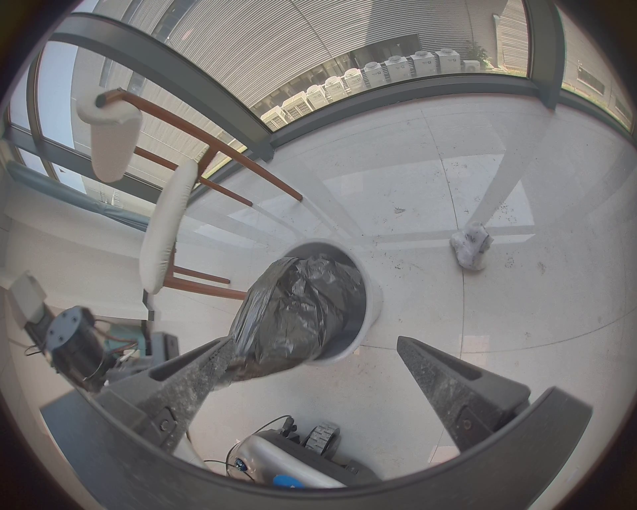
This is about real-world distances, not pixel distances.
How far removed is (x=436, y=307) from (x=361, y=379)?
0.936ft

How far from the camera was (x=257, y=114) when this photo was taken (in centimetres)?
74.2

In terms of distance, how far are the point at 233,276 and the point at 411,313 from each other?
775mm

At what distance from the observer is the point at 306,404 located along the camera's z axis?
47.0 cm

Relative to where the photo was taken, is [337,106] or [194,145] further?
[194,145]

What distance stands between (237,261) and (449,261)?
2.797 ft

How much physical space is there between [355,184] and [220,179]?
42.85 inches

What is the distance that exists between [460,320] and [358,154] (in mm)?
620

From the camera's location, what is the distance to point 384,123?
53.8cm

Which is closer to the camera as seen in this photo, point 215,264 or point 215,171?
point 215,264

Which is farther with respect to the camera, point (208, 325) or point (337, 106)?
point (208, 325)

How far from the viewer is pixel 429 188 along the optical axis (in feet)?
1.400

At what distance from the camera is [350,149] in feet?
1.977

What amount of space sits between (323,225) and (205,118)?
90.3 cm

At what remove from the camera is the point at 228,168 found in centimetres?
105.0

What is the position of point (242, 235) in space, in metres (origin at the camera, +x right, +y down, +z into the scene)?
(-0.381, -0.104, 0.835)

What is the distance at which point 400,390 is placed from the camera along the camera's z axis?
14.00 inches

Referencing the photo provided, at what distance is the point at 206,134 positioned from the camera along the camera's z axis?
345 millimetres

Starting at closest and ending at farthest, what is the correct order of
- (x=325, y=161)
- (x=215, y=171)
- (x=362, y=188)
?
(x=362, y=188) → (x=325, y=161) → (x=215, y=171)

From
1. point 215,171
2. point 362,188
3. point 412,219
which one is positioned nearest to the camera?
point 412,219

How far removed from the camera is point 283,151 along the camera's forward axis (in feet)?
2.729

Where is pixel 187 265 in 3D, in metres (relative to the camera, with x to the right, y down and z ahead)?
(-0.986, 0.077, 1.131)

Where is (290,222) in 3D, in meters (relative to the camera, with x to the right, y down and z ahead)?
(-0.107, -0.133, 0.683)
